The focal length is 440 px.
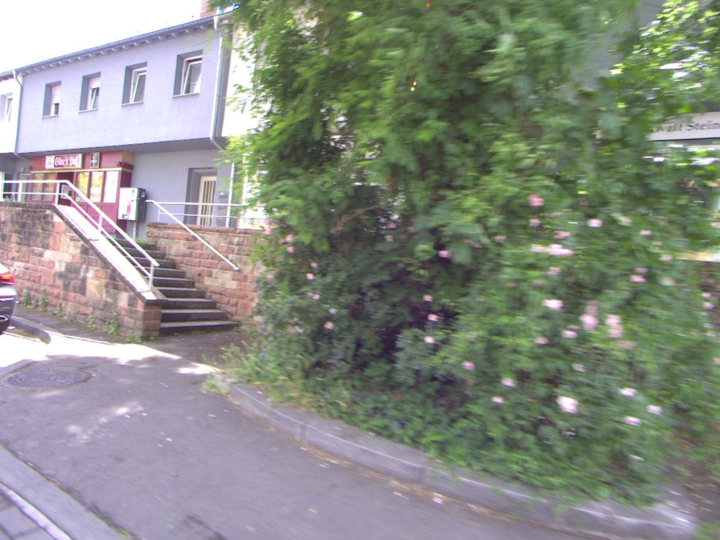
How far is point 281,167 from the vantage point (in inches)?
170

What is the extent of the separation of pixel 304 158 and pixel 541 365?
2665mm

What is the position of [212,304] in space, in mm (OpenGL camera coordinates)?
(-2837, -634, -8397)

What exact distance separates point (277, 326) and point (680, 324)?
301cm

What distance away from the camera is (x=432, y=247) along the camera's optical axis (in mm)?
3111

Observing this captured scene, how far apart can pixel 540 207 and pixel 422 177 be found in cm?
87

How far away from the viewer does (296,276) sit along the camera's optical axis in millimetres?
4387

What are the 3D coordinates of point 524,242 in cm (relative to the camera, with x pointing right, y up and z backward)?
(105, 17, -290)

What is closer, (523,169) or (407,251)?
(523,169)

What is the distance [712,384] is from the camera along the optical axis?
10.2 feet

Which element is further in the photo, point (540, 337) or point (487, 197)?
point (487, 197)

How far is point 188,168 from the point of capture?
13.8 m

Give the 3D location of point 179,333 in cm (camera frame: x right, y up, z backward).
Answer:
(-289, -98, -697)

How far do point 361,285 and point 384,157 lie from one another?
1146mm

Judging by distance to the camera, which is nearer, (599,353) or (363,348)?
(599,353)

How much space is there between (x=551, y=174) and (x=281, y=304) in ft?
6.86

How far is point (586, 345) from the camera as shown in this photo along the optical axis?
9.13ft

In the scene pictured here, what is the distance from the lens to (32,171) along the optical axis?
17.7m

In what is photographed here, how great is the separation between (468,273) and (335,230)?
51.3 inches

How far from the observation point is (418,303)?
12.2 feet

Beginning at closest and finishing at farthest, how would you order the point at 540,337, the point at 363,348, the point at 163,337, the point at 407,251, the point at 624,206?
the point at 540,337 < the point at 624,206 < the point at 407,251 < the point at 363,348 < the point at 163,337

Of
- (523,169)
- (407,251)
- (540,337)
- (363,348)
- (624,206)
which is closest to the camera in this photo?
(523,169)

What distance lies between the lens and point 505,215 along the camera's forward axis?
9.98 ft
